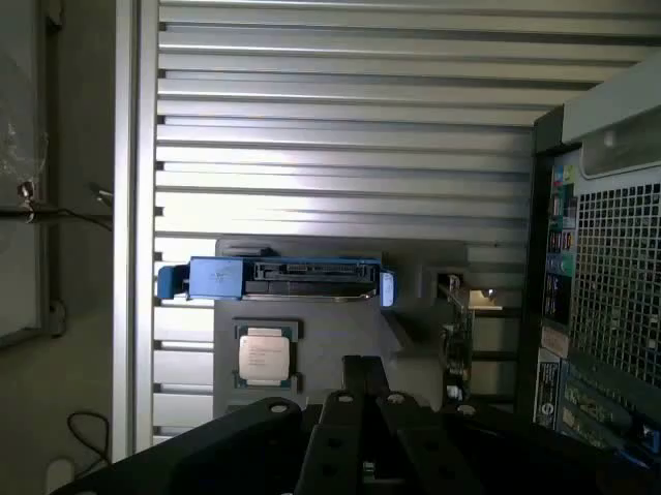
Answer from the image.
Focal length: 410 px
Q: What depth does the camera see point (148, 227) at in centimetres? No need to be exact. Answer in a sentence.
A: The depth of point (148, 227) is 36 cm.
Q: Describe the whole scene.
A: A black gripper reaches in from the bottom over a ribbed silver metal surface. A dark grey fixture there holds a square chip, a blue and black part and an upright circuit card. On the right is an open computer chassis with a perforated metal panel, and a cable lies on the floor at the left.
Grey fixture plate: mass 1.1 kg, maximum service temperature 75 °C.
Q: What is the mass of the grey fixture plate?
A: The grey fixture plate has a mass of 1.1 kg.
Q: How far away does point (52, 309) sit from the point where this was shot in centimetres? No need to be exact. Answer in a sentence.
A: Measured from the camera, point (52, 309) is 122 cm away.
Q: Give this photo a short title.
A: Computer parts on a ribbed metal surface
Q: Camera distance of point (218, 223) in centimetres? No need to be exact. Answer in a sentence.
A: Point (218, 223) lies at roughly 36 cm from the camera.
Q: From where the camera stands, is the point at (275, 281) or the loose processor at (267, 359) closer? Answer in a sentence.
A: Of the point at (275, 281) and the loose processor at (267, 359), the shallower in depth is the point at (275, 281).
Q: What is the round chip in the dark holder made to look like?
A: The chip is square, not round.
